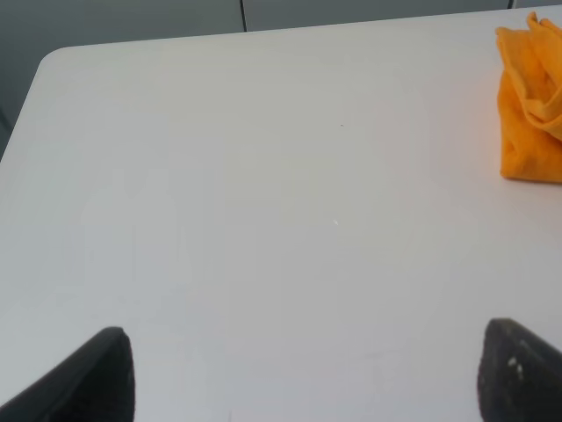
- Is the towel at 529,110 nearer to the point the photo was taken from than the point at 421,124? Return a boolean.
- true
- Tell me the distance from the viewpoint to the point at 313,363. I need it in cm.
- I'd estimate 39.0 cm.
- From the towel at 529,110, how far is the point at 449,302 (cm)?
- They're about 18.2 cm apart.
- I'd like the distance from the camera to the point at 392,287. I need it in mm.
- Approximately 426 mm.
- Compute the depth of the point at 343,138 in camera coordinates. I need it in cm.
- About 53.5 cm from the camera.
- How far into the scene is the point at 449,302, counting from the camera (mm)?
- 416 mm from the camera.
